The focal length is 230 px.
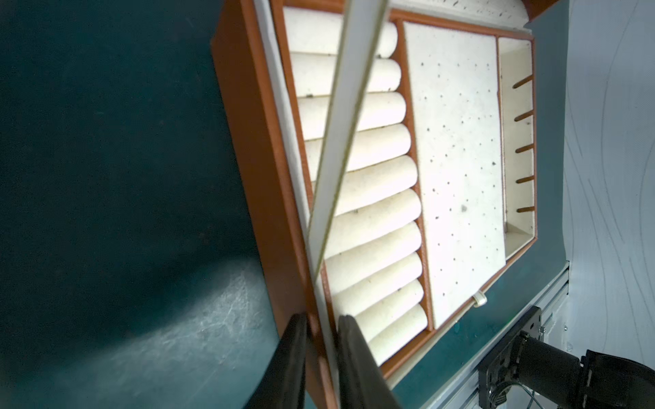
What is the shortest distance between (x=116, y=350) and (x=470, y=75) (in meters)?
0.23

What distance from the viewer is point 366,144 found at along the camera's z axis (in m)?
0.10

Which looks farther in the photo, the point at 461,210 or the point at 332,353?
the point at 461,210

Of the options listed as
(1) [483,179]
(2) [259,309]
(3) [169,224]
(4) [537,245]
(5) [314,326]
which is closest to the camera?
(5) [314,326]

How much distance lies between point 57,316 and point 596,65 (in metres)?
0.77

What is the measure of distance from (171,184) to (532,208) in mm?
267

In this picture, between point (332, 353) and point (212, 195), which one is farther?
point (212, 195)

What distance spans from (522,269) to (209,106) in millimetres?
463

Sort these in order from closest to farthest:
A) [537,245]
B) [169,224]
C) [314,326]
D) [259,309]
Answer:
[314,326] → [169,224] → [259,309] → [537,245]

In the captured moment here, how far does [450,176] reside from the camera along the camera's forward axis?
137 millimetres

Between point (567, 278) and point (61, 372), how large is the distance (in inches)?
30.23

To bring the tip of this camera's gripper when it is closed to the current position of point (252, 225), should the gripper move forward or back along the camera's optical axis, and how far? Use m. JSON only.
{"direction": "forward", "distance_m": 0.026}

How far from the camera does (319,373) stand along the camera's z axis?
0.285 feet

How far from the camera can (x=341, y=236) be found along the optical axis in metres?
0.10

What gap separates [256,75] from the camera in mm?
71

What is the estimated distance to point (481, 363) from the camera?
0.30 m

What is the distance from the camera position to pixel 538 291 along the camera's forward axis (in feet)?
1.32

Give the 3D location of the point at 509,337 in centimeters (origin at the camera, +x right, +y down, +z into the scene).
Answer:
(26.9, 18.9, 33.2)

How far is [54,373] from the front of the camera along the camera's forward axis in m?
0.09

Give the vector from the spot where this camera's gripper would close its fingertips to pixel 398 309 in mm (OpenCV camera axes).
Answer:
(38, 3, 23)

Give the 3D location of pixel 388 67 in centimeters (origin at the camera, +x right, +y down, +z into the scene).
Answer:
(3.0, -5.8, 10.9)

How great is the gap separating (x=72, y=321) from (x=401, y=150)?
0.524 ft

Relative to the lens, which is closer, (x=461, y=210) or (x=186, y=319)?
(x=186, y=319)

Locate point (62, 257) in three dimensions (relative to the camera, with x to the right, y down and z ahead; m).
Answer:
(-0.104, 0.022, 0.091)

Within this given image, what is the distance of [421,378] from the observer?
0.23 metres

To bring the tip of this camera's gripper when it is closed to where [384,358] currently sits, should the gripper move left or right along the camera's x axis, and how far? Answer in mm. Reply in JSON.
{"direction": "right", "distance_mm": 30}

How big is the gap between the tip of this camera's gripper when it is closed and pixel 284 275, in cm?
2.6
